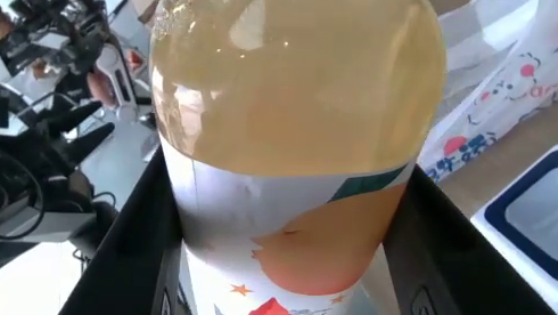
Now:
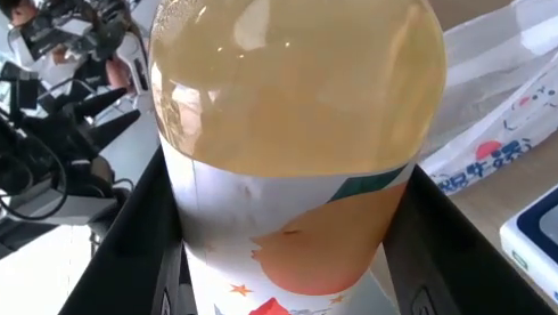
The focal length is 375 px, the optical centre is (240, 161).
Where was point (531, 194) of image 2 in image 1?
[498, 185]
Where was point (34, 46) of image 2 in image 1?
[11, 62]
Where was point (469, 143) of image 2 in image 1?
[437, 139]
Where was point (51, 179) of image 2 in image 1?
[28, 197]
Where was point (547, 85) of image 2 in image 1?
[505, 79]
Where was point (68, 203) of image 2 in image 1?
[46, 220]
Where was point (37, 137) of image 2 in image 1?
[10, 156]
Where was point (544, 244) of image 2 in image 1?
[510, 233]
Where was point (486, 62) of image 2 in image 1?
[451, 59]
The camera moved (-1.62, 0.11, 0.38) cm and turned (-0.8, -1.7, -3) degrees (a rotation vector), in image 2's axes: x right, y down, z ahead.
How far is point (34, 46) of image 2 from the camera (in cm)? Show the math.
Same point in image 1: (11, 62)
Lens distortion: small
Without the rotation = (11, 62) rotated by (0.8, 1.7, 3) degrees = (31, 47)
Parallax in x = 31 - 34 = -3 px, too small to triangulate
Depth ≈ 142.7 cm
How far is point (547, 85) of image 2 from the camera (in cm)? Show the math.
Same point in image 1: (505, 79)
Lens distortion: small
Without the rotation = (505, 79) rotated by (0.8, 1.7, 3) degrees = (527, 86)
Parallax in x = 527 - 547 = -20 px
Pixels from centre = 527 - 240 = 287 px
Depth = (focal length · move right - pixels from centre · move ahead) / parallax = (375 · (-1.62) - 287 · 0.38) / (-20) = (-607.5 - 109.06) / (-20) = -716.56 / (-20) = 35.8 cm
